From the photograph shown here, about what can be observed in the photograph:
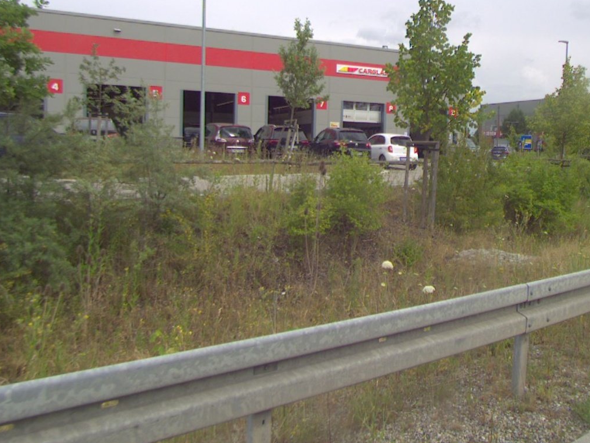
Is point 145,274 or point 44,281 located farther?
point 145,274

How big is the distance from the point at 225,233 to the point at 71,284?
7.74 feet

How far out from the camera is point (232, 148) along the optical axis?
19907mm

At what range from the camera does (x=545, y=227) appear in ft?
57.3

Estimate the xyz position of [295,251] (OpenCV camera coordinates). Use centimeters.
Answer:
(3, 53, 1111)

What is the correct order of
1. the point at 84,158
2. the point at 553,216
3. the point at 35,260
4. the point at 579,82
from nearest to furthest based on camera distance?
1. the point at 35,260
2. the point at 84,158
3. the point at 553,216
4. the point at 579,82

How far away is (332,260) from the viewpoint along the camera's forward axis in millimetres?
11237

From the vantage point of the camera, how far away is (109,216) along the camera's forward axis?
9.46 metres

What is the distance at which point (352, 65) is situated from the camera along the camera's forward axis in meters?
36.4

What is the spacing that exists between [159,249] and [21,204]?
2164 millimetres

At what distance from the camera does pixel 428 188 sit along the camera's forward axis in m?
12.7

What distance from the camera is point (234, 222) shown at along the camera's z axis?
10.6m

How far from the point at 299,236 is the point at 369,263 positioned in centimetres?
146

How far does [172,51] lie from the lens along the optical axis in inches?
1295

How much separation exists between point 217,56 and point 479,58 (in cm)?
2418

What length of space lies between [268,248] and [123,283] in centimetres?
239

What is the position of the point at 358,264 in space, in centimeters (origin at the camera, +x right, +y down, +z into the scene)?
(117, 75, 1069)

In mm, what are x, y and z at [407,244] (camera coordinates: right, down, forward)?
(2278, 456, 11524)

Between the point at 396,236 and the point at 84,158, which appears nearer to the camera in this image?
the point at 84,158

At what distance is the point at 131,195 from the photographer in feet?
34.6

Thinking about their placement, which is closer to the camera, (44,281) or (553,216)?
(44,281)

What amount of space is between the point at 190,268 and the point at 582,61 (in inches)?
652

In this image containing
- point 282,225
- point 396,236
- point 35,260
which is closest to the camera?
point 35,260
